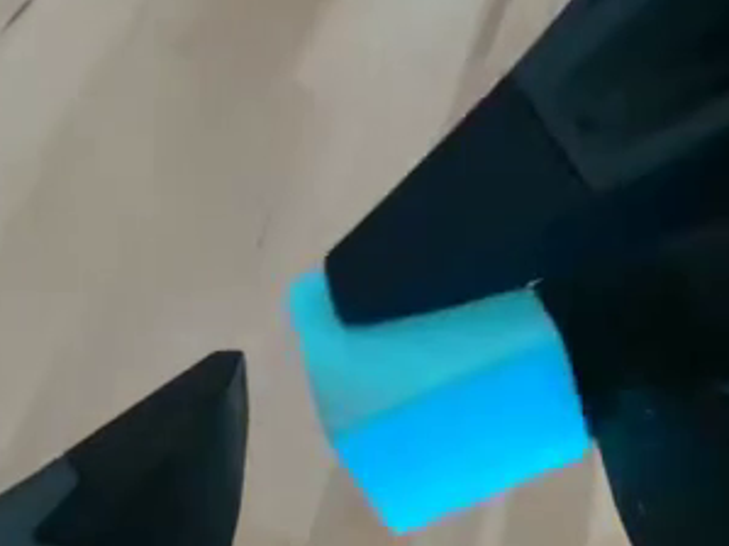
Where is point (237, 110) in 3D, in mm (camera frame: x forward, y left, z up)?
(434, 71, 90)

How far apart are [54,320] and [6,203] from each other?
63mm

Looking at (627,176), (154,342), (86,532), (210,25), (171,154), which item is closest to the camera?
(86,532)

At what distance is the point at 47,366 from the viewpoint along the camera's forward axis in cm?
35.4

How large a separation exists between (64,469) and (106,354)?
1.016ft

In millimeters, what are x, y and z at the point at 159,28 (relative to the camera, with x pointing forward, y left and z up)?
(434, 115, 137)

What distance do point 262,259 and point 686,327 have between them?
0.305m

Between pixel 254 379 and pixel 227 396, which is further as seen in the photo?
pixel 254 379

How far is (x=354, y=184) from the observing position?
445mm

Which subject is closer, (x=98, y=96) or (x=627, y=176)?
(x=627, y=176)

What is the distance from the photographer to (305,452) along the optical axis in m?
0.383

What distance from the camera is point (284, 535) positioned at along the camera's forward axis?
0.367 m

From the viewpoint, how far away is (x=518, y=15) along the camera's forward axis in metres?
0.539

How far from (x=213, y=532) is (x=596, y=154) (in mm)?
62

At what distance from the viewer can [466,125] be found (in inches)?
4.06

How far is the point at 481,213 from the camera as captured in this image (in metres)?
0.096

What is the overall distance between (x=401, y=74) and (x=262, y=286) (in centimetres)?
17.0

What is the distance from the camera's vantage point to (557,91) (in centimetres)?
10.1

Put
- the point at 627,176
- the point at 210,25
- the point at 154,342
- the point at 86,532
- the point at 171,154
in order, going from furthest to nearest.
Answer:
1. the point at 210,25
2. the point at 171,154
3. the point at 154,342
4. the point at 627,176
5. the point at 86,532

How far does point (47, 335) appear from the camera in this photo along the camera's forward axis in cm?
35.8

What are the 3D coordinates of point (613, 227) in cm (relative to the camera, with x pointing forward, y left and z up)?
(9.2, -2.9, 0.5)

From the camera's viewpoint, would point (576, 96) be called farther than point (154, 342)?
No

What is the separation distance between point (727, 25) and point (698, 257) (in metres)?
0.045
